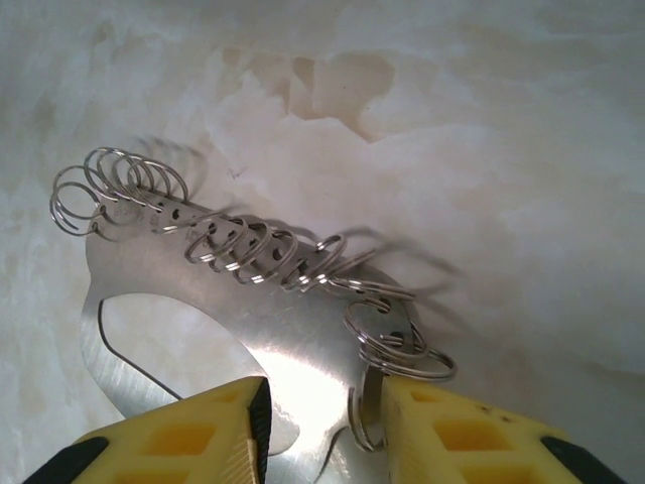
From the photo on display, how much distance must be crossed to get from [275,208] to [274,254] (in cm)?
1.6

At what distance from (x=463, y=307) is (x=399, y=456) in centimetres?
4.2

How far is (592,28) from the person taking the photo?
97 mm

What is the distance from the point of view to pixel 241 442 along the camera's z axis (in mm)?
67

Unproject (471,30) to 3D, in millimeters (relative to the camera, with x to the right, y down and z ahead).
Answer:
(42, -61, 112)

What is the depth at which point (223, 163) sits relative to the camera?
0.146 meters

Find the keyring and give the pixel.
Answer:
(301, 337)

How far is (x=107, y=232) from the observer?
16.8 cm

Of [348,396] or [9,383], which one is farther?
[9,383]

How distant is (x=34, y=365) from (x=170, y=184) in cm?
10.9

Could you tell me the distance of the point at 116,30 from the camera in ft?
0.640

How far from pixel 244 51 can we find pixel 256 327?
10.4 centimetres

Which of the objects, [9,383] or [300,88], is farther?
[9,383]

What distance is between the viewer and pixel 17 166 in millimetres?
217

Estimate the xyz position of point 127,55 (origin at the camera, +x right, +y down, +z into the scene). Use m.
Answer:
(-0.093, -0.091, 0.187)

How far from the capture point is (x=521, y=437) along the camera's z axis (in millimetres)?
63

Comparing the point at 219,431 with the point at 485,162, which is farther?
the point at 485,162

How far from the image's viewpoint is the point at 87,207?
0.594 ft
